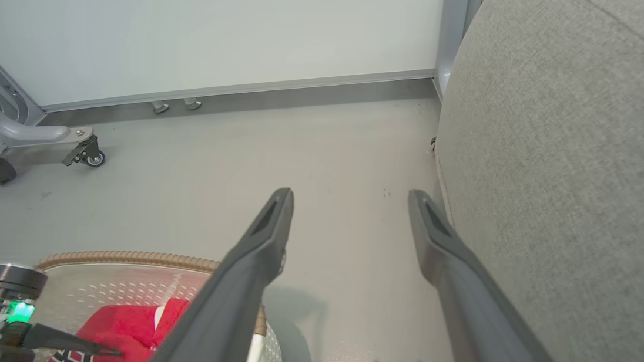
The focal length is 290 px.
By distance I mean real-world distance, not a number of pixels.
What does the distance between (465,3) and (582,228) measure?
0.47 metres

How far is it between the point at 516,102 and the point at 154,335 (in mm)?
386

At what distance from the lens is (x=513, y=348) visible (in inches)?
2.16

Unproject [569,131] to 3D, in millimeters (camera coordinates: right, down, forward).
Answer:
(115, -23, 124)

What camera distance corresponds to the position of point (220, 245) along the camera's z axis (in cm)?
45.0

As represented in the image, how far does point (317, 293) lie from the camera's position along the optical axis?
0.38 m

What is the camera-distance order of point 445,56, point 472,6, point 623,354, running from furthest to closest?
point 445,56, point 472,6, point 623,354

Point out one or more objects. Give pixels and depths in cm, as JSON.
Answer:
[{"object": "seat", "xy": [581, 168], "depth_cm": 11.4}, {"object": "caster", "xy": [84, 152], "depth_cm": 59.5}]

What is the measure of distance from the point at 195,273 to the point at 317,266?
0.17 meters

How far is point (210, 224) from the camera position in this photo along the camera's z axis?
0.48 metres

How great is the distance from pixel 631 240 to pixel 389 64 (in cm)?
52.1

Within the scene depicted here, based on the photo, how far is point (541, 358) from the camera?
2.07 inches

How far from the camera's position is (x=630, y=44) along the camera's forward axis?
0.362 feet

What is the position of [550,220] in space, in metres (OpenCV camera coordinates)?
(0.107, 0.019, 0.127)

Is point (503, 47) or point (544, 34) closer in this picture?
point (544, 34)

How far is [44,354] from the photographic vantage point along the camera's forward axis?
0.29 metres

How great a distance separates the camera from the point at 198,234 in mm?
470

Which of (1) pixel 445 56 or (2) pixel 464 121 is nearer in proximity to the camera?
(2) pixel 464 121
